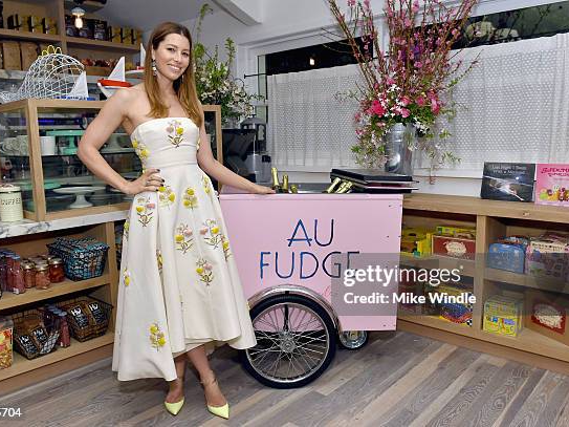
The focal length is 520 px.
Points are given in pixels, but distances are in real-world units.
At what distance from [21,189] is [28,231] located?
0.87ft

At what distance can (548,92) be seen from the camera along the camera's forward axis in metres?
2.50

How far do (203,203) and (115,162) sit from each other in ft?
3.05

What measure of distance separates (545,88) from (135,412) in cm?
236

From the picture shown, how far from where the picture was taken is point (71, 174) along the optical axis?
7.97 feet

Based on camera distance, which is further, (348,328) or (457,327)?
(457,327)

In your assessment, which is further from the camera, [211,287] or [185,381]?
[185,381]

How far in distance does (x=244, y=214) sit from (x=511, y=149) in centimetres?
149

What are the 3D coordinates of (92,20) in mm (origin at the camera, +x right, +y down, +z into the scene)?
(-1576, -1584, 4209)

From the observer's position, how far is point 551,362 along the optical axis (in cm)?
236

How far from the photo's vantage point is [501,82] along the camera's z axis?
8.67ft

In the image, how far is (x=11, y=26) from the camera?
3.85m

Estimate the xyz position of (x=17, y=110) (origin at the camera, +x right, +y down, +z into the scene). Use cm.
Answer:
(-119, -46, 227)

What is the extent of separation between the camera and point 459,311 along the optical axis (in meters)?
2.67

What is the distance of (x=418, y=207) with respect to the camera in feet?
8.53

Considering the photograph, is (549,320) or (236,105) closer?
(549,320)

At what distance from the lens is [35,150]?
2192 millimetres

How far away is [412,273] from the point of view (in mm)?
2856

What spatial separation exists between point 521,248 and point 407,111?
84 cm

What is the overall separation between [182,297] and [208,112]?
133 cm

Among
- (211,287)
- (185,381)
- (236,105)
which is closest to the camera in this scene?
(211,287)

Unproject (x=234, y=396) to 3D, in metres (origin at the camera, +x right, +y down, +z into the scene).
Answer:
(-0.21, 0.76, 2.16)

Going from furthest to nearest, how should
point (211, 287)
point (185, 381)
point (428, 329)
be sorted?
point (428, 329) > point (185, 381) > point (211, 287)
